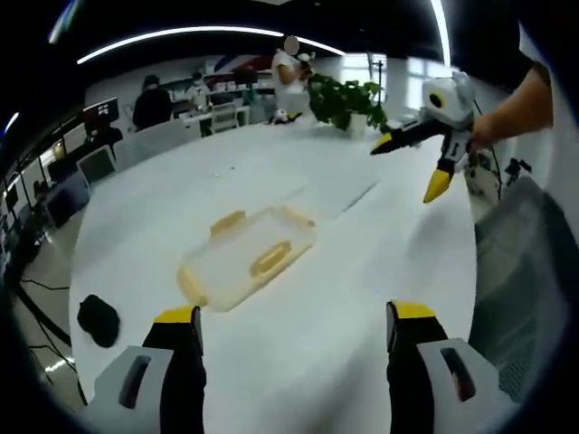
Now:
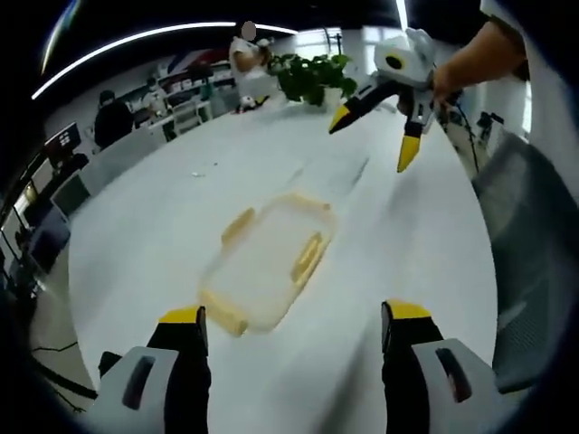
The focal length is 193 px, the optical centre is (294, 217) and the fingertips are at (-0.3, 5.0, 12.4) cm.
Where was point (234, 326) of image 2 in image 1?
[196, 299]
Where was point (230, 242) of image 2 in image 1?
[218, 234]
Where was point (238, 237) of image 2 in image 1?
[226, 231]
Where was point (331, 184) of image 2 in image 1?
[324, 205]
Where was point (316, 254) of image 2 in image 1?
[282, 259]
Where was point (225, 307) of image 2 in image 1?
[195, 283]
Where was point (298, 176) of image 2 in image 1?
[298, 193]
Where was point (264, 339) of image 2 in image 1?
[220, 317]
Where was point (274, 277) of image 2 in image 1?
[243, 270]
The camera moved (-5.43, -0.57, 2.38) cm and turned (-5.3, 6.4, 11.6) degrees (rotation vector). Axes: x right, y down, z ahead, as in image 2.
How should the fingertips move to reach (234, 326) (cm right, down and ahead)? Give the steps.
Match in image 1: (196, 299)
Lens distortion: too large to triangulate
Estimated depth ≈ 15.6 cm
Right of the camera ≈ -5.7 cm
Down from the camera ≈ 10.4 cm
Offset = (right, down, depth) - fingertips = (-5.7, 10.4, 15.6) - (-0.3, 5.0, 12.4) = (-5.4, 5.4, 3.2) cm
Between the fingers? no
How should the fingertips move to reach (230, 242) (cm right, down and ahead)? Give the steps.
Match in image 1: (218, 234)
Lens distortion: small
Without the rotation = (218, 234) rotated by (5.3, -6.4, -11.6) degrees = (196, 234)
Parallax in x = 196 - 230 = -34 px
Pixels from centre = 196 - 294 = -98 px
Depth = (focal length · move right - pixels from centre · move ahead) / parallax = (193 · (-5.43) - (-98) · 2.38) / (-34) = (-1047.99 - (-233.24)) / (-34) = -814.75 / (-34) = 24.0 cm
Right of the camera ≈ -8.3 cm
Down from the camera ≈ 3.3 cm
Offset = (right, down, depth) - fingertips = (-8.3, 3.3, 24.0) - (-0.3, 5.0, 12.4) = (-8.0, -1.7, 11.6) cm
Between the fingers? no
